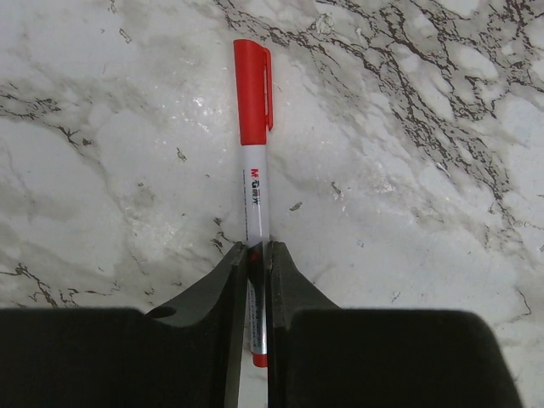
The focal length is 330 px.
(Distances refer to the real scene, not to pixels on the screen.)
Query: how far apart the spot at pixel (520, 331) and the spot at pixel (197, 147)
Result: about 180 millimetres
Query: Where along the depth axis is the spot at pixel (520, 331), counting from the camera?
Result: about 164 millimetres
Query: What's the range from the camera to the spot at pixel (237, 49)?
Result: about 134 millimetres
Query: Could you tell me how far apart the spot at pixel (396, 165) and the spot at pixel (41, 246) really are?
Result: about 165 millimetres
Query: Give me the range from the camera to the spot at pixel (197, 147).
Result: about 146 millimetres
